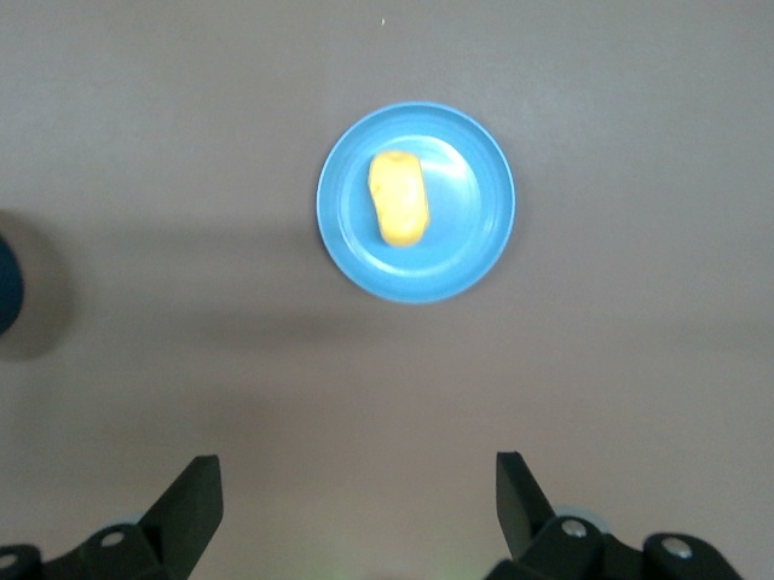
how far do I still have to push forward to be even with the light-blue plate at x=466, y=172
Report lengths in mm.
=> Around 324 millimeters.
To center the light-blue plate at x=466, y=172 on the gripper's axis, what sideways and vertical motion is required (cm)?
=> Right: 9.1 centimeters, up: 14.4 centimeters.
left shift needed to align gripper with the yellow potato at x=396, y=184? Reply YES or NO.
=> NO.
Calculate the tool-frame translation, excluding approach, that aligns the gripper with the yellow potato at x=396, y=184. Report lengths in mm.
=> Right: 19 millimeters, up: 127 millimeters.
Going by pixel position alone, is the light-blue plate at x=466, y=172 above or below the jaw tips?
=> Above.
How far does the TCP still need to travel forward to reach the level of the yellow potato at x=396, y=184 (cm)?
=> Around 28.2 centimeters.
